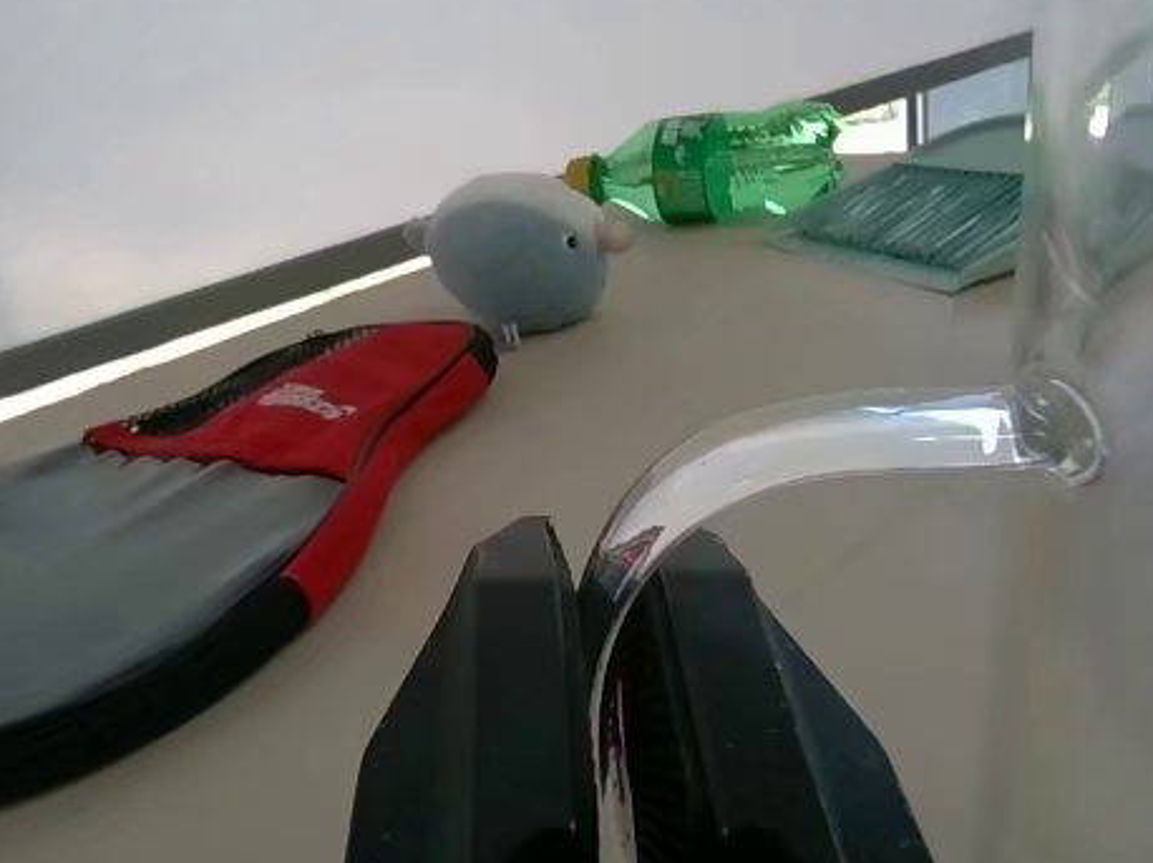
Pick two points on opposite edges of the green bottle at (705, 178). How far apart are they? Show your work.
Actual span ≈ 5.8 cm
Opposite edges: (698, 117), (710, 219)
Span in pixels = √((710 − 698)² + (219 − 117)²) = 103 px
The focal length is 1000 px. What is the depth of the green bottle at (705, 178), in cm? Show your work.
Distance from the camera = focal length × actual span ÷ span in pixels = 1000 × 5.8 ÷ 103 = 56.3 cm
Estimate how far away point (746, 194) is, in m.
0.56
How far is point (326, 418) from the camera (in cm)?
34.3
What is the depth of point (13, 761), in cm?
21.3
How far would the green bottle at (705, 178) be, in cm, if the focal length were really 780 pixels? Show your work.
Distance from the camera = focal length × actual span ÷ span in pixels = 780 × 5.8 ÷ 103 = 43.9 cm
